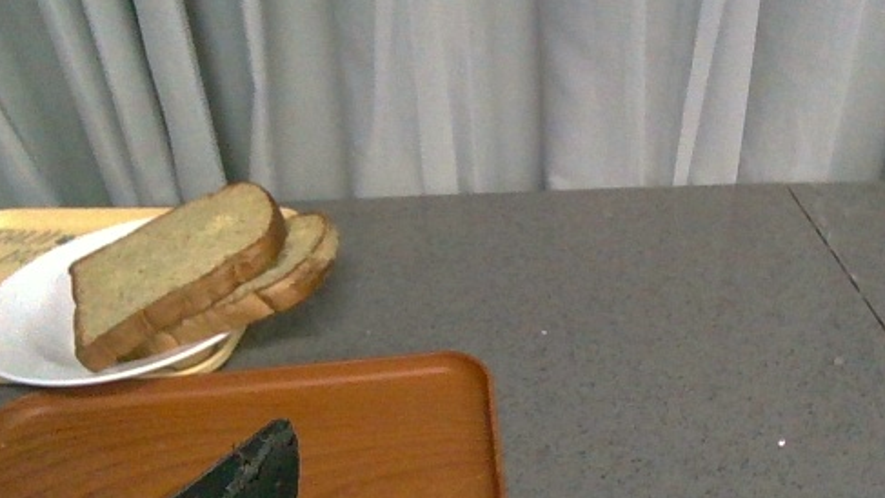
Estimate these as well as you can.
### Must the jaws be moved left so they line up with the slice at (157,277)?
Yep.

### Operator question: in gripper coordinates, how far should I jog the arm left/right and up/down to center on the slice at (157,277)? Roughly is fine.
10 in left; 6 in down.

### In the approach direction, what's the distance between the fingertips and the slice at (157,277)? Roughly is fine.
Around 13 in.

